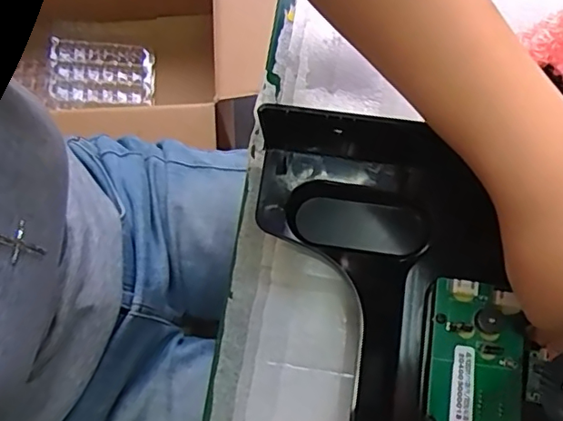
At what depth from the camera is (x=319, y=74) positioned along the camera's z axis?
32.8 centimetres

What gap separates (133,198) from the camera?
518 millimetres

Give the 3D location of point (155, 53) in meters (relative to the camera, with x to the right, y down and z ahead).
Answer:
(-0.295, -0.367, 1.287)

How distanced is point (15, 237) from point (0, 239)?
0.011m

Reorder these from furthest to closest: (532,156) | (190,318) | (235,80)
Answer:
(235,80) → (190,318) → (532,156)

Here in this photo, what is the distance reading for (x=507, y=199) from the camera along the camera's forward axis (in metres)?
0.220

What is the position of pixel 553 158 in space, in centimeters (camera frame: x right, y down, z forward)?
(10.3, -2.0, 20.8)

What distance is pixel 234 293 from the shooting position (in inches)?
12.17

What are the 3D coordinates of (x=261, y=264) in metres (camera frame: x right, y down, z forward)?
(-0.011, 0.031, 0.311)

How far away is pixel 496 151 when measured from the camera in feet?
0.701

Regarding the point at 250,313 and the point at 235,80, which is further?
the point at 235,80

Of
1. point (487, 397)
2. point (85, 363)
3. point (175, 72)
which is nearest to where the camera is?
point (487, 397)

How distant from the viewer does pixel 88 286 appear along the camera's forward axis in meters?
0.450

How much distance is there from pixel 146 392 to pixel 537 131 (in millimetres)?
407

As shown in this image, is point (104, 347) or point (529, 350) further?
point (104, 347)

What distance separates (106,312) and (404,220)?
0.874 ft

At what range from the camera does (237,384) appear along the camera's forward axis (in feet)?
0.975

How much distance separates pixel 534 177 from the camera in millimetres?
210

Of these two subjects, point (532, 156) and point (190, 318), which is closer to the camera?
point (532, 156)

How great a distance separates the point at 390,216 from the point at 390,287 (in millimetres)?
42

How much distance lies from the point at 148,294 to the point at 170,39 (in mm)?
943

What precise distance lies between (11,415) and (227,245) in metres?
0.228

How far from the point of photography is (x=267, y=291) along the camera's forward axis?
1.005 feet
